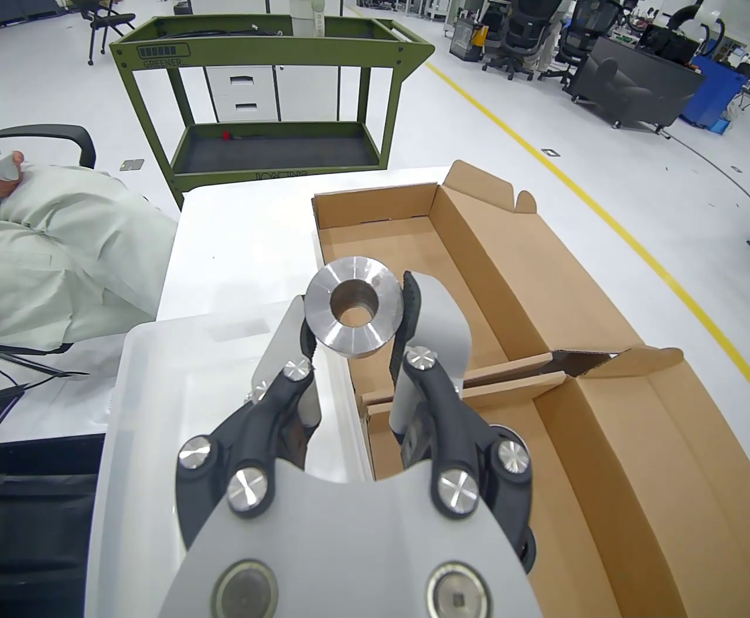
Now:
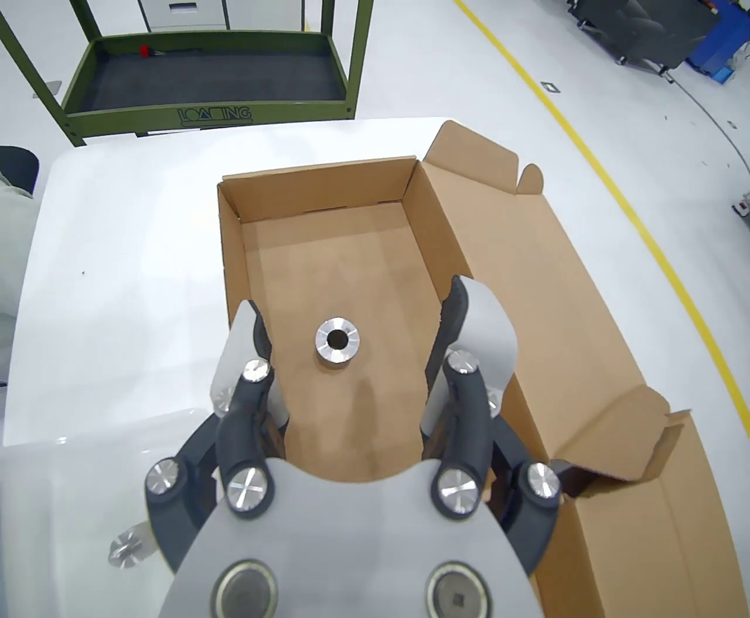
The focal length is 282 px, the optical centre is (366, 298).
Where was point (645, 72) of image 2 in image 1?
[641, 132]
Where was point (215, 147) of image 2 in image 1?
[297, 187]
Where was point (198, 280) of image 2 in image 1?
[289, 263]
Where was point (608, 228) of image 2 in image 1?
[621, 265]
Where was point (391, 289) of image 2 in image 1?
[425, 269]
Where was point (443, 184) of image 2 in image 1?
[459, 200]
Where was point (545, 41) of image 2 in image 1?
[542, 116]
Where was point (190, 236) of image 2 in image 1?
[283, 238]
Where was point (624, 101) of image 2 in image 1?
[623, 158]
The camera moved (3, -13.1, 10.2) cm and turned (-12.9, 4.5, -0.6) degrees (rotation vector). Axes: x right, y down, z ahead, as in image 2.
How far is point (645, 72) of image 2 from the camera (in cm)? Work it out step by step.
Same point in image 1: (641, 132)
Lens distortion: too large to triangulate
Estimated depth ~ 235.8 cm
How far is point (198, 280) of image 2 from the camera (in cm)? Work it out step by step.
Same point in image 1: (289, 263)
Lens distortion: small
Corrected for the turn = (289, 263) rotated by (12.9, -4.5, 0.6) degrees = (260, 193)
Shift in y = 193 - 280 = -87 px
Pixels from centre = 193 - 298 = -105 px
Depth = (focal length * move down - pixels from centre * move ahead) / shift = (282 * (-13.1) - (-105) * 10.2) / (-87) = (-3694.2 - (-1071)) / (-87) = -2623.2 / (-87) = 30.2 cm
